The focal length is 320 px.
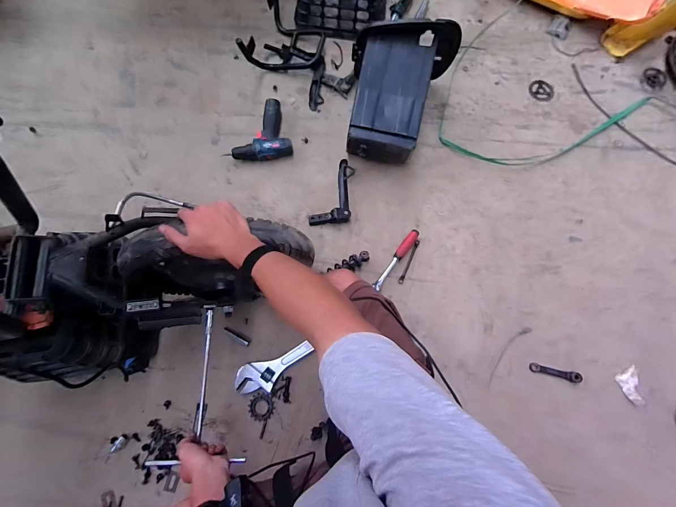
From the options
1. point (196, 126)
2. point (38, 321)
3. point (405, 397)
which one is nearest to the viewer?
point (405, 397)

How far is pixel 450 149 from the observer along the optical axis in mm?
993

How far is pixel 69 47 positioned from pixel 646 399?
6.493ft

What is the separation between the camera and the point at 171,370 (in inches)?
31.18

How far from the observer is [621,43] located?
112.3 centimetres

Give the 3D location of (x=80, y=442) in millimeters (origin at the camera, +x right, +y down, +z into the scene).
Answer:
(-598, 439, 736)

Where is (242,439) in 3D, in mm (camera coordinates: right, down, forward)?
(-228, 445, 758)

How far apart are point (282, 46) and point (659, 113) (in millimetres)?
1288

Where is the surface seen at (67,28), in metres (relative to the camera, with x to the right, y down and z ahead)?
(-0.896, -0.746, 1.050)

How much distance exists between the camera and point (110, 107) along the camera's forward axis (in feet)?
3.231

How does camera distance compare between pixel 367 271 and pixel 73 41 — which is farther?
pixel 73 41

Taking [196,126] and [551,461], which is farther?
[196,126]

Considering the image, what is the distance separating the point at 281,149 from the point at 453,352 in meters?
0.748

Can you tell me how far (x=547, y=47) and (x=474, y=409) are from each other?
1239mm

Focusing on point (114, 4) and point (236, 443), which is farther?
point (114, 4)

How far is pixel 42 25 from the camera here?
1.043m

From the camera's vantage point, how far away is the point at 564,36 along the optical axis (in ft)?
3.716

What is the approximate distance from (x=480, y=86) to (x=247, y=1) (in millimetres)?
869

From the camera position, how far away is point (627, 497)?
75.9 centimetres

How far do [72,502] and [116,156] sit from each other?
0.877 m

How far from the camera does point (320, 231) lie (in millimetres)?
914

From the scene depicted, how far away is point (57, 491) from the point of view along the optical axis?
28.32 inches

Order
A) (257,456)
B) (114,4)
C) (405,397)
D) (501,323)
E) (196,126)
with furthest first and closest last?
1. (114,4)
2. (196,126)
3. (501,323)
4. (257,456)
5. (405,397)
